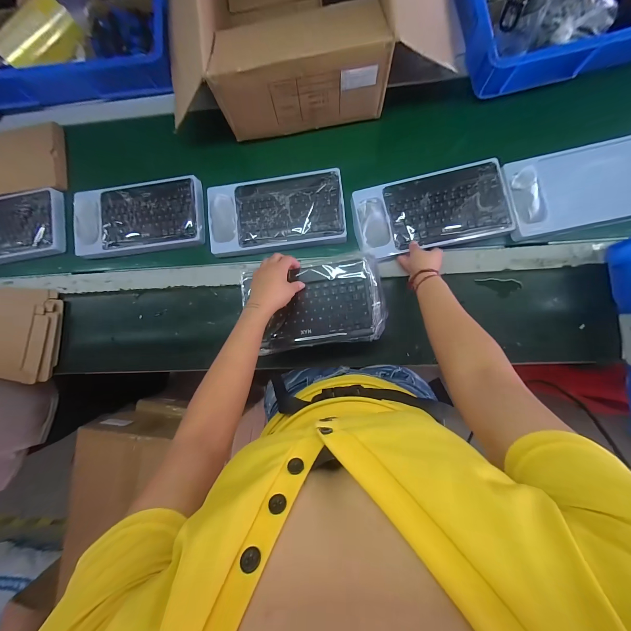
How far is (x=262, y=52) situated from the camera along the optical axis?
0.533m

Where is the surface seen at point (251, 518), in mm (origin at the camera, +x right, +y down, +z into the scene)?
(-40, 128, 171)

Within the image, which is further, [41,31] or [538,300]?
[41,31]

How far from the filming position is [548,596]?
12.0cm

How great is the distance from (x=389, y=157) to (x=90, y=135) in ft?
2.892

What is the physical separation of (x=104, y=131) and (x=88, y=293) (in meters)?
0.475

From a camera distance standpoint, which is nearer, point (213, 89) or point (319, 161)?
point (213, 89)

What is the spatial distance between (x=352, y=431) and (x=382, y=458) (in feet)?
0.113

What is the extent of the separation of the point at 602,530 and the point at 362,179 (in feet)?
3.046

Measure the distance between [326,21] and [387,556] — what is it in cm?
85.4

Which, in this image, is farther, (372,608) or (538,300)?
(538,300)

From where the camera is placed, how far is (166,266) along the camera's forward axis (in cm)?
69.5

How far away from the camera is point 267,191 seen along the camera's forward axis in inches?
25.49

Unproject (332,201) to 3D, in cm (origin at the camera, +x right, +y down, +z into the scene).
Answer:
(3.9, -26.7, 63.5)

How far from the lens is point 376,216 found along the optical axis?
23.87 inches

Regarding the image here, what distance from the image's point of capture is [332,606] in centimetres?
13.5

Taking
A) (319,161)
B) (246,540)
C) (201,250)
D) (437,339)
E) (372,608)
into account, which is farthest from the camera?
(319,161)

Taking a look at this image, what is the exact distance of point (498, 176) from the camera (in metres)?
0.593

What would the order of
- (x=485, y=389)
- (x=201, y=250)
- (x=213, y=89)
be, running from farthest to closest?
1. (x=201, y=250)
2. (x=213, y=89)
3. (x=485, y=389)

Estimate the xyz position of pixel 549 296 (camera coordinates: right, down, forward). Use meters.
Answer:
(0.503, -0.041, 0.585)

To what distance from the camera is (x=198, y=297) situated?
2.212 ft

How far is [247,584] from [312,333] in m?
0.404

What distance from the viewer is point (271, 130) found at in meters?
0.653
